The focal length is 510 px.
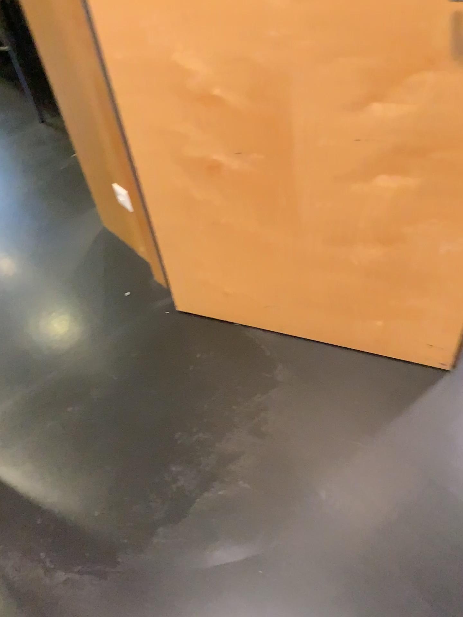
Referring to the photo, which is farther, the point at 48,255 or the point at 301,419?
the point at 48,255

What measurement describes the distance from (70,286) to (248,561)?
126cm

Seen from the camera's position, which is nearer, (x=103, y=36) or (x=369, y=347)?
(x=103, y=36)

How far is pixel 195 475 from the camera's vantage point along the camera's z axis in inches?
55.7

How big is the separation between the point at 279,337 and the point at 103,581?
0.88 m

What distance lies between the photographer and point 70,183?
2.61 meters

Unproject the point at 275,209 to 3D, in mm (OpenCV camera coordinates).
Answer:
(119, -248, 1371)

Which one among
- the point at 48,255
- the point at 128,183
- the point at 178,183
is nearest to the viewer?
the point at 178,183

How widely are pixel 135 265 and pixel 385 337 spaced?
1043mm

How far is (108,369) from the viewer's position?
5.65ft

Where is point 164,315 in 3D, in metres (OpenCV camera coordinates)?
(-0.24, 0.05, 1.87)

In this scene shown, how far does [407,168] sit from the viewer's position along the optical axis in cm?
115

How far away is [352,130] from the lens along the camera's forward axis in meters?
1.13

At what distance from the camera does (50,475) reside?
1.47m

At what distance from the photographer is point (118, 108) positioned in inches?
52.1

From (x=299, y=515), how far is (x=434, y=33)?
112 cm

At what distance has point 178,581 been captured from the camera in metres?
1.23

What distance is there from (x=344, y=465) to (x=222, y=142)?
911 millimetres

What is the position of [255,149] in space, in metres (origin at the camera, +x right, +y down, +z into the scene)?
(0.06, -0.38, 1.26)

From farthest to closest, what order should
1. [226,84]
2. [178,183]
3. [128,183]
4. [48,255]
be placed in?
[48,255] → [128,183] → [178,183] → [226,84]

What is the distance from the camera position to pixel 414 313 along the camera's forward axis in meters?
1.45

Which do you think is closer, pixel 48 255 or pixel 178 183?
pixel 178 183

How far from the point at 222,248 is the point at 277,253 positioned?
0.18 m
